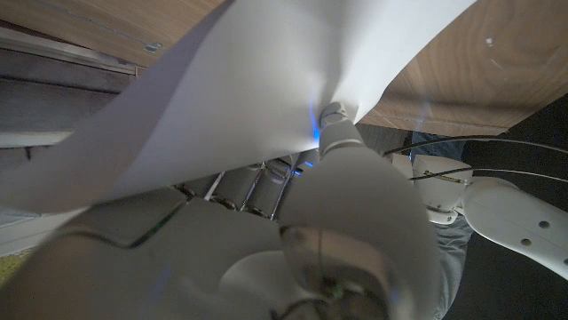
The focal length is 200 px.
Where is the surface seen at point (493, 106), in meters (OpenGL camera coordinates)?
(0.269, 0.072, -0.255)

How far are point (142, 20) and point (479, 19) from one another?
309 millimetres

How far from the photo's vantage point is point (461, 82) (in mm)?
207

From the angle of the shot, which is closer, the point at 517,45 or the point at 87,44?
the point at 517,45

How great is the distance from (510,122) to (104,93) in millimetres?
837

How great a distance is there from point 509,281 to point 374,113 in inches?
44.06

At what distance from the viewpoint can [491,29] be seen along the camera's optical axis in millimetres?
123

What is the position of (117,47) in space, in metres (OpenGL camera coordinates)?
(-0.331, 0.217, -0.389)

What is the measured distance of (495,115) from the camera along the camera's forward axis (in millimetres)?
290

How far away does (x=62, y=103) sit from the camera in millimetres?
443

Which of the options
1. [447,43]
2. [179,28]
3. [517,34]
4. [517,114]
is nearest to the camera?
[517,34]

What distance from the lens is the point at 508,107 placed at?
247mm

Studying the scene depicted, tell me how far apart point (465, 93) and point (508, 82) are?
0.049 m

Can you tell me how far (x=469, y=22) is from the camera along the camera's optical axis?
0.120 meters

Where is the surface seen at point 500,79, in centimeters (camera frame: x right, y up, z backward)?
(19.9, 7.4, -18.3)

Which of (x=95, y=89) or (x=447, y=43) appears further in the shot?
(x=95, y=89)

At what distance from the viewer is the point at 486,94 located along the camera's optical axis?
223mm

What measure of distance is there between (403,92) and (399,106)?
3.73 inches

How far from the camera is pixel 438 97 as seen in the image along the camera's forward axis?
0.266 meters

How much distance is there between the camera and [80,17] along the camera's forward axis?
0.262 m

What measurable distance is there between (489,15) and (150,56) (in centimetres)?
49.8

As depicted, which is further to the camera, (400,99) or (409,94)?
(400,99)

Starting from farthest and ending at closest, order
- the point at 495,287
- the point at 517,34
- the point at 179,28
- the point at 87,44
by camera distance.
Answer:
1. the point at 495,287
2. the point at 87,44
3. the point at 179,28
4. the point at 517,34
